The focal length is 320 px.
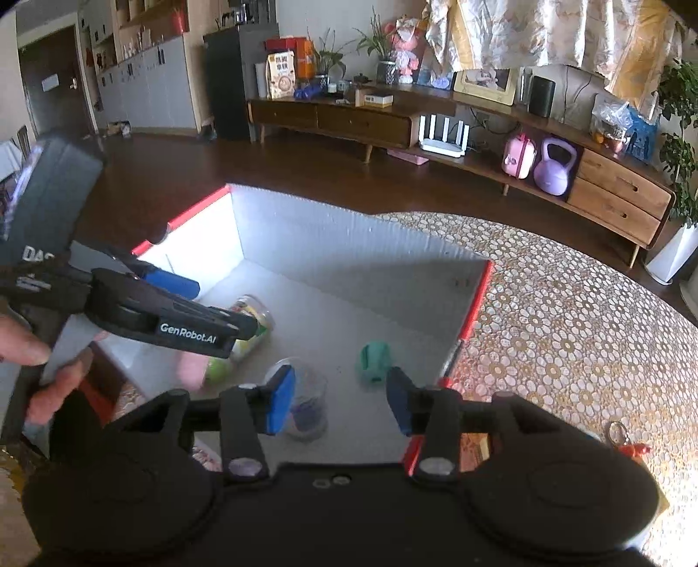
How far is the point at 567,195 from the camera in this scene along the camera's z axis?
1.19 meters

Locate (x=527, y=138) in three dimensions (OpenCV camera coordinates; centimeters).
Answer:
(86.6, -74.9, 121.4)

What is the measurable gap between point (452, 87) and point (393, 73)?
1.090 feet

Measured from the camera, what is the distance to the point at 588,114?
3.621ft

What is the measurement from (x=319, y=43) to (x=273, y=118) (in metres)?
0.63

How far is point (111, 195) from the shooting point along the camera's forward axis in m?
1.79

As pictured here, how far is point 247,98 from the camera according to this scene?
1865 mm

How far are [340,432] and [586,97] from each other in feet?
6.11

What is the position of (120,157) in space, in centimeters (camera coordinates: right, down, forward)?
(-216.9, -136.6, 240.0)

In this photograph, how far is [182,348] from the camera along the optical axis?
0.17 m

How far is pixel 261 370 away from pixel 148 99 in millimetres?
3558

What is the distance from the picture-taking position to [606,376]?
0.872ft

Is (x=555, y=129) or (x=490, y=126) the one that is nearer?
(x=555, y=129)

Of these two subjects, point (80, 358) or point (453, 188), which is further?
point (453, 188)

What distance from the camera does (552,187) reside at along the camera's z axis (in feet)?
3.96

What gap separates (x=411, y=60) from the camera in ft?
4.67

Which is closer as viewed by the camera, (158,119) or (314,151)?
(314,151)
